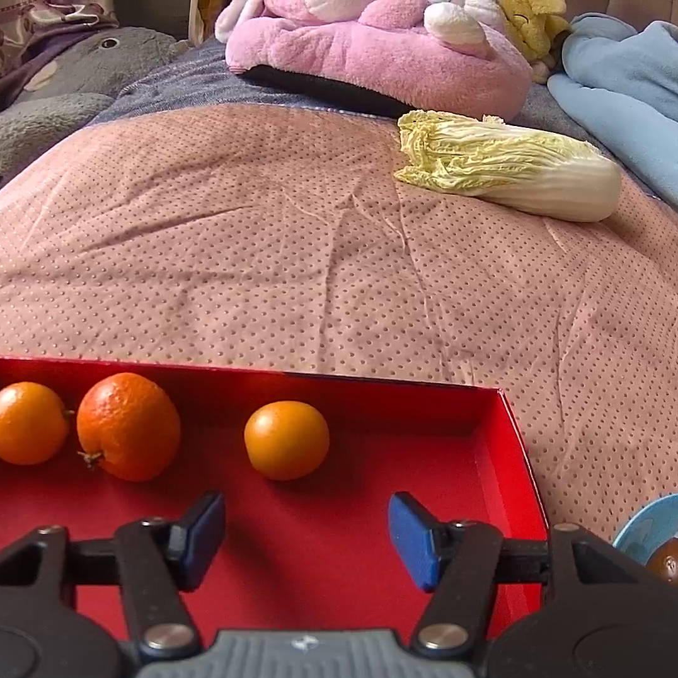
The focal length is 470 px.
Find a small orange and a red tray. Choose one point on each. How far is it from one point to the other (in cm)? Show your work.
Small orange: at (284, 433), depth ~ 16.8 cm
Red tray: at (305, 556), depth ~ 16.6 cm
Difference across the image ~ 4.6 cm
Depth difference = 16.8 - 16.6 = 0.2 cm
Total distance = sqrt(difference across the image**2 + depth difference**2) = sqrt(4.6**2 + 0.2**2) = 4.6 cm
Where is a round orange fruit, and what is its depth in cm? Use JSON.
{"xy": [24, 416], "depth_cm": 15.5}
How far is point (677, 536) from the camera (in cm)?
18.3
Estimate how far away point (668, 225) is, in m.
0.350
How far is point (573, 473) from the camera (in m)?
0.202
